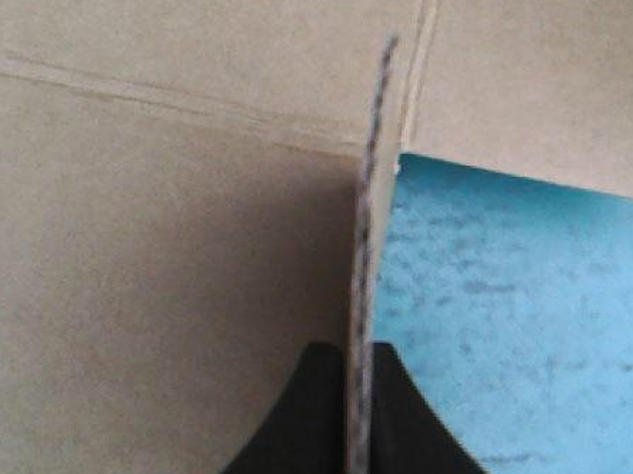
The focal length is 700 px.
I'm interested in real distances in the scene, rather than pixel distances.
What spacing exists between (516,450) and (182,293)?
0.104 meters

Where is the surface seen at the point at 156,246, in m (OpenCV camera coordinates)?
(-0.042, 0.002, 0.187)

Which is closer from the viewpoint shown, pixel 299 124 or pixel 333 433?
pixel 333 433

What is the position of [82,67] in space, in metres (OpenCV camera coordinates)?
(-0.061, -0.044, 0.186)

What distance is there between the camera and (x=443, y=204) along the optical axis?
200 mm

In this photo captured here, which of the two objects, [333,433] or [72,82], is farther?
[72,82]

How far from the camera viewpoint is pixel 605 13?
20.1 cm

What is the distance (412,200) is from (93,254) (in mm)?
87

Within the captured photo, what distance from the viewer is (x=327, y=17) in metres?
0.193

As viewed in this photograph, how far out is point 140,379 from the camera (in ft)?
0.610

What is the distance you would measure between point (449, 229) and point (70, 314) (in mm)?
104

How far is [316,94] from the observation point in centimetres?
19.2

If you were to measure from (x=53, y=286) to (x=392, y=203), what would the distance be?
0.092m

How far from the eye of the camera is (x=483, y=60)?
198 mm

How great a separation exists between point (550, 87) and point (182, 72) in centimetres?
10.4

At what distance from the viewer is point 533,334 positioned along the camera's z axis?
20.3 centimetres

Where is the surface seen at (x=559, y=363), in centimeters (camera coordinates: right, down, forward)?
(7.0, 3.6, 20.4)

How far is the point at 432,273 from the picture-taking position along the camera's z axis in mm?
200

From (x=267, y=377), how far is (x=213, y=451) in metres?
0.023

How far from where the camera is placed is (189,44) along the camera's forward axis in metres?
0.189
